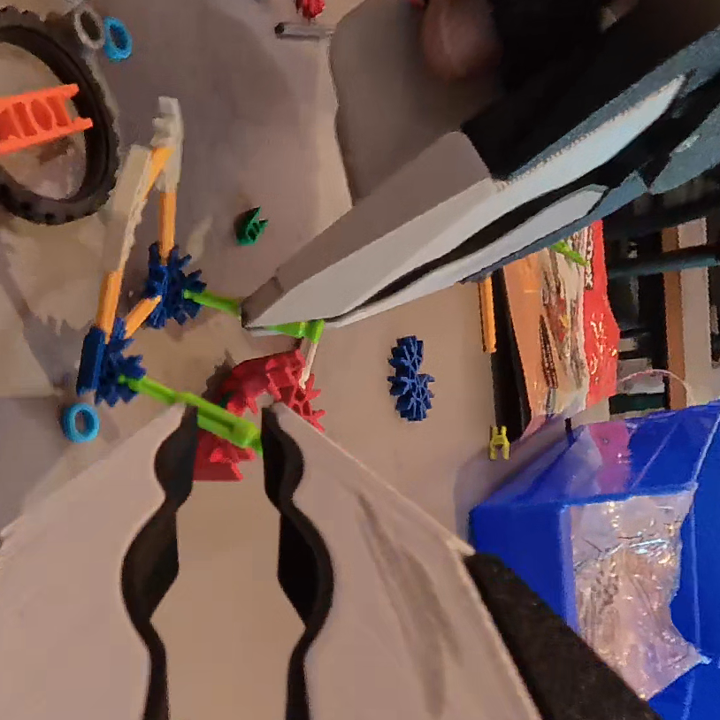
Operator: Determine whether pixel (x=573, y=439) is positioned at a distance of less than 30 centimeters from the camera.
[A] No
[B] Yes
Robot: A
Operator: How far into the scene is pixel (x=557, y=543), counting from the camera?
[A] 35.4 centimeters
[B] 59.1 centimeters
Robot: A
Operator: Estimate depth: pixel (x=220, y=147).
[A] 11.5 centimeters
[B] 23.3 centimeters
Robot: B
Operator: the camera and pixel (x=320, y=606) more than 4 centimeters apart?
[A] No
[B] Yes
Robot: B
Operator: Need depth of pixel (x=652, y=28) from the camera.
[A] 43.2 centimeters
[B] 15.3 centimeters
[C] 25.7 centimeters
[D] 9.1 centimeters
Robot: B
